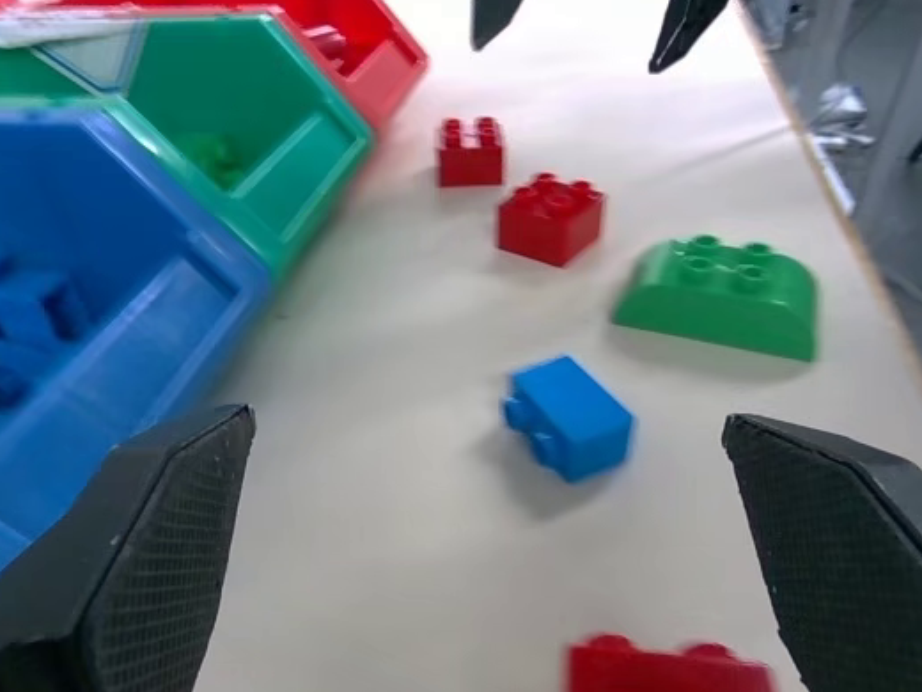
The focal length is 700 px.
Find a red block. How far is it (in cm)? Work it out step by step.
Position in the image: (550, 219)
Endpoints: (498, 208), (599, 229)
Size in the image = √((599 - 498)² + (229 - 208)²) = 103 px
Physical size ≈ 4.0 cm
Depth = focal length × physical size / size in the image = 700 × 4.0 / 103 = 27.2 cm
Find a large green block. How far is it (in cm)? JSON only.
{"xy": [266, 178], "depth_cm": 23.7}
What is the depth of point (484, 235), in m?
0.29
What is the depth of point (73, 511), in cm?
6.7
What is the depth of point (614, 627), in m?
0.15
